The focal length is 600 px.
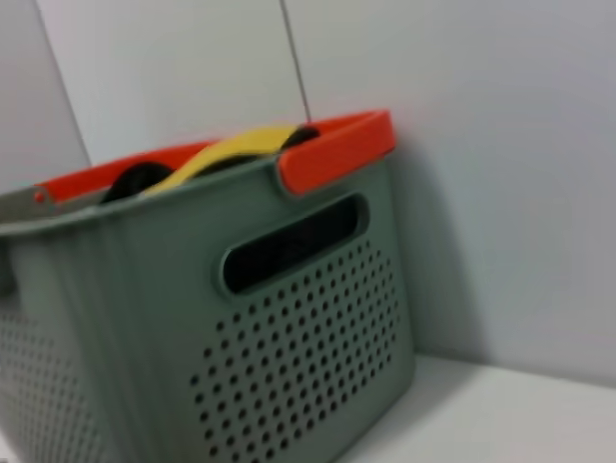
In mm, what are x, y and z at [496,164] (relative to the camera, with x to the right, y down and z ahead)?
(110, -39, 354)

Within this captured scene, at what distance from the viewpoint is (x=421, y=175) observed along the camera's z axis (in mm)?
397

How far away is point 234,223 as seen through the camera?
0.301 meters

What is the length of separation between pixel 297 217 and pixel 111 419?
0.135 meters

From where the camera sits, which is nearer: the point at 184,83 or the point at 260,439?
the point at 260,439

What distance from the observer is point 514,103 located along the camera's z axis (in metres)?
0.334

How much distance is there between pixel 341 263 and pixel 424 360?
0.136m

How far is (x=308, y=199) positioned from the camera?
336mm

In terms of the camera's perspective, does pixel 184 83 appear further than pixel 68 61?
No

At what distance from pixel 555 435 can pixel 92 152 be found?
56.1cm

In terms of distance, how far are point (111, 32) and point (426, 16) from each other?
35.8 centimetres

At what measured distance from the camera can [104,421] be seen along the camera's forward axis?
28.0 cm

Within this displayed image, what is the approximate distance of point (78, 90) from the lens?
66.8 centimetres

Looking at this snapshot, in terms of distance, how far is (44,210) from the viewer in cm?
53.0

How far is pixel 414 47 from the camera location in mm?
369

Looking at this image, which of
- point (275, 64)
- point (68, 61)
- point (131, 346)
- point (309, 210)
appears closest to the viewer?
point (131, 346)

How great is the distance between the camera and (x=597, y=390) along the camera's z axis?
0.360 metres

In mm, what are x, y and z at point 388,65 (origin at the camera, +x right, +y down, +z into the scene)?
(51, -105, 385)

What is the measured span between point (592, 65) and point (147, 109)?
0.415m

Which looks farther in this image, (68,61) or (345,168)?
(68,61)

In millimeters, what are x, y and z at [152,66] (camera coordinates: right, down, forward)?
(-144, -152, 563)

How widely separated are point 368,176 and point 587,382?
0.181 meters

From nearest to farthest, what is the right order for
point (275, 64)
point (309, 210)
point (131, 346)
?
point (131, 346) → point (309, 210) → point (275, 64)
